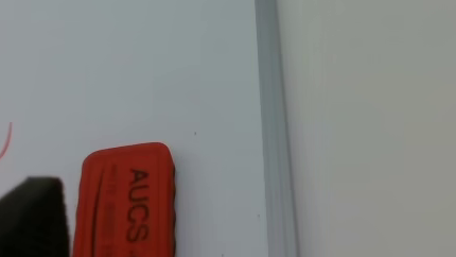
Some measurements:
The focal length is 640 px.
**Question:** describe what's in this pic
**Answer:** A red block with dark lettering sits on a white board-like surface with a grey strip along its edge, with a plain pale area to the right and a blurry dark shape at the lower left.

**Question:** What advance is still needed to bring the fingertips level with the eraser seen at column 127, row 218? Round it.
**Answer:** 22 cm

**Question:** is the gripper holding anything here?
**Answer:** It doesn't look like it's holding anything; only a blurry dark part of it shows at the lower left.

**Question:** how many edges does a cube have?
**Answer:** A cube has 12 edges.

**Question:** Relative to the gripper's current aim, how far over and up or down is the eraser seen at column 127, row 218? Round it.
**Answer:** Left: 8 cm, down: 17 cm

